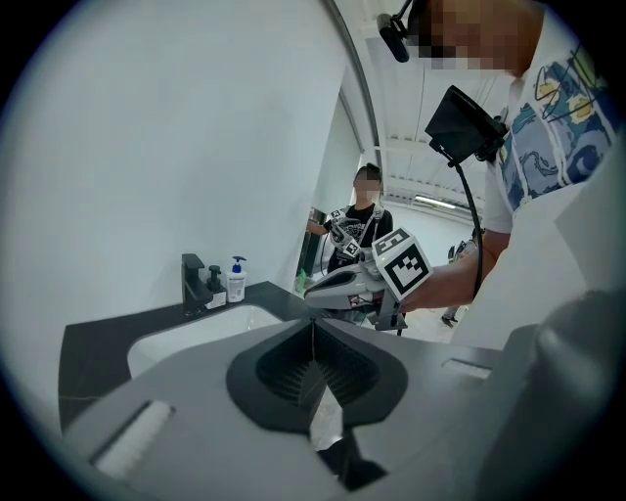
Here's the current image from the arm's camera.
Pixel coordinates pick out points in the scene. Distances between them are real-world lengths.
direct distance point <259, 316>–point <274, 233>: 384 millimetres
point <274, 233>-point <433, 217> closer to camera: point <274, 233>
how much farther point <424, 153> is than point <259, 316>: 1075 millimetres
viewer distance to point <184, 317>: 325 millimetres
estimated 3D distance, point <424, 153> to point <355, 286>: 2467 millimetres
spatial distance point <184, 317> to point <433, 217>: 4258 millimetres
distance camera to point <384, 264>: 176 millimetres
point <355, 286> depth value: 208 millimetres
